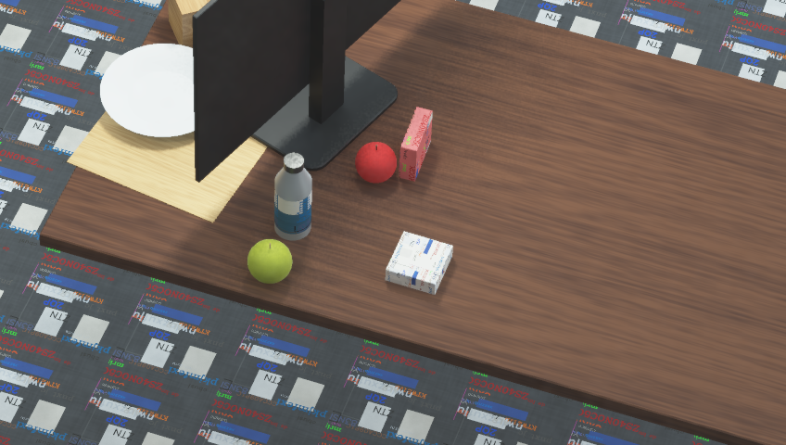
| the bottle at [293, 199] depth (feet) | 16 |
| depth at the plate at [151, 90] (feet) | 17 |
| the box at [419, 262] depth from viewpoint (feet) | 16 |
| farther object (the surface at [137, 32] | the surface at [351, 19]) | surface at [137, 32] |
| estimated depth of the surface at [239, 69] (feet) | 16 |
